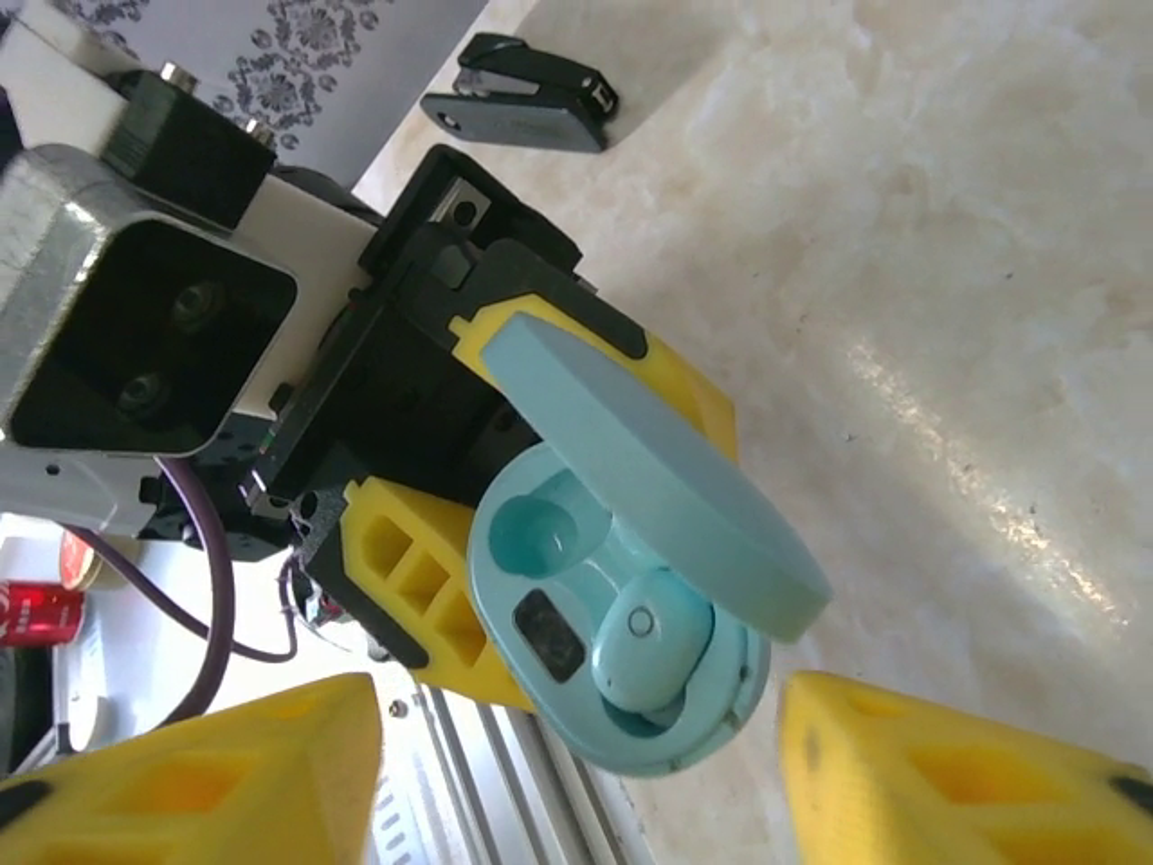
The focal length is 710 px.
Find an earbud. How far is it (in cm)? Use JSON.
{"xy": [654, 635], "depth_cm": 10.7}
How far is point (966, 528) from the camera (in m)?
0.257
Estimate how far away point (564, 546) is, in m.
0.126
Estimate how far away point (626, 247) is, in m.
0.388
